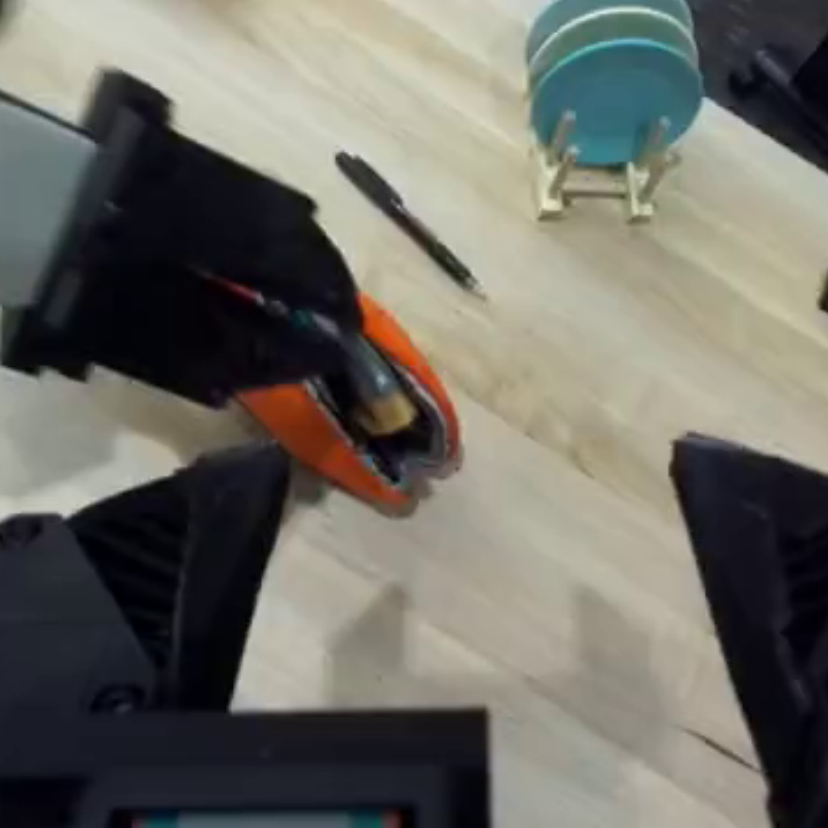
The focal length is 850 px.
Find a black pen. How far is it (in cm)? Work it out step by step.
Position in the image: (408, 220)
Edges: (338, 151), (484, 297)
Span in the image = √((484 - 338)² + (297 - 151)²) = 206 px
Actual span ≈ 14.4 cm
Depth = focal length · actual span / span in the image = 850 · 14.4 / 206 = 59.4 cm
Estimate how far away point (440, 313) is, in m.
0.581
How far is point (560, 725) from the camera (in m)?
0.520
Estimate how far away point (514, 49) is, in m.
0.647
